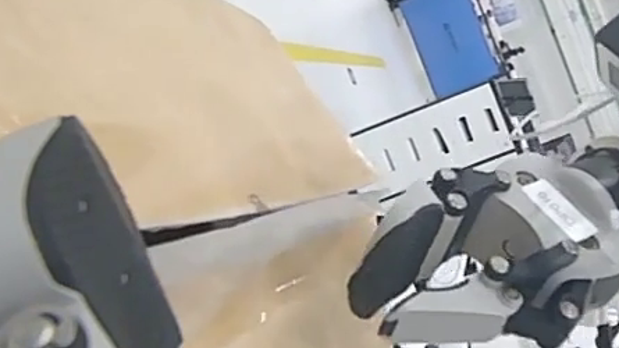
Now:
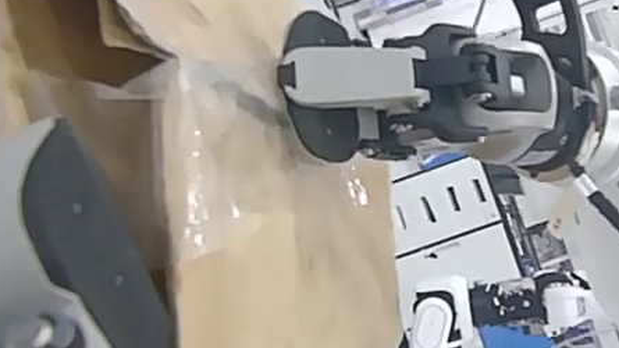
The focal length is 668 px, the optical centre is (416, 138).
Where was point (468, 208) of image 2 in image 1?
[481, 137]
